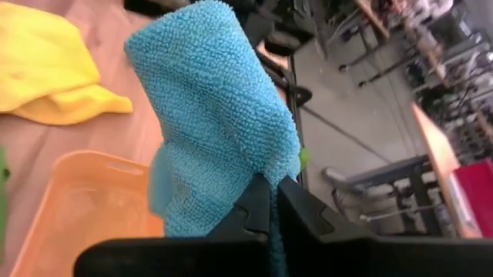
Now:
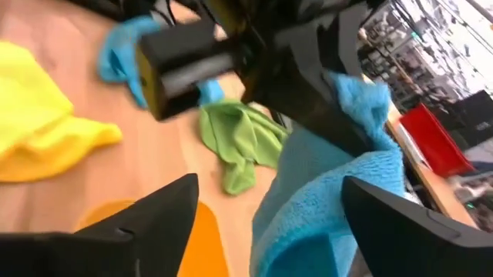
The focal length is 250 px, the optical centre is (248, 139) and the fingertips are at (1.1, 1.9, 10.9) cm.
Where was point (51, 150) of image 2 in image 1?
[69, 105]
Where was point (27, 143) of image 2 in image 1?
[52, 95]
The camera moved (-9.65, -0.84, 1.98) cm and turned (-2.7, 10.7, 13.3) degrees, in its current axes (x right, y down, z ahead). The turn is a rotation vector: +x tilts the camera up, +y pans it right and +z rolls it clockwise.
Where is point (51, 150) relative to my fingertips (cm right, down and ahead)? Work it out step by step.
Match in image 1: (69, 105)
Lens distortion: small
Corrected for the turn = (69, 105) rotated by (2.7, -10.7, -13.3) degrees = (-20, 142)
Shift in x = -20 - 51 = -71 px
Pixels from centre = -20 - 248 = -268 px
Depth = (focal length * move right - pixels from centre * move ahead) / shift = (250 * (-9.65) - (-268) * 1.98) / (-71) = (-2412.5 - (-530.64)) / (-71) = -1881.86 / (-71) = 26.5 cm
Right of the camera ~ -21.3 cm
Down from the camera ~ 1.2 cm
Offset = (right, down, depth) - fingertips = (-21.3, 1.2, 26.5) - (1.1, 1.9, 10.9) = (-22.4, -0.7, 15.6) cm
Would the fingertips close on that exact spot? no
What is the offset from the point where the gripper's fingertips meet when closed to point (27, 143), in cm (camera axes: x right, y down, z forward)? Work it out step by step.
Match in image 1: (52, 95)
Lens distortion: small
Corrected for the turn = (52, 95) rotated by (2.7, -10.7, -13.3) degrees = (-47, 135)
Shift in x = -47 - 27 = -74 px
Pixels from centre = -47 - 248 = -295 px
Depth = (focal length * move right - pixels from centre * move ahead) / shift = (250 * (-9.65) - (-295) * 1.98) / (-74) = (-2412.5 - (-584.1)) / (-74) = -1828.4 / (-74) = 24.7 cm
Right of the camera ~ -22.2 cm
Down from the camera ~ 0.4 cm
Offset = (right, down, depth) - fingertips = (-22.2, 0.4, 24.7) - (1.1, 1.9, 10.9) = (-23.3, -1.5, 13.8) cm
Would the fingertips close on that exact spot? no
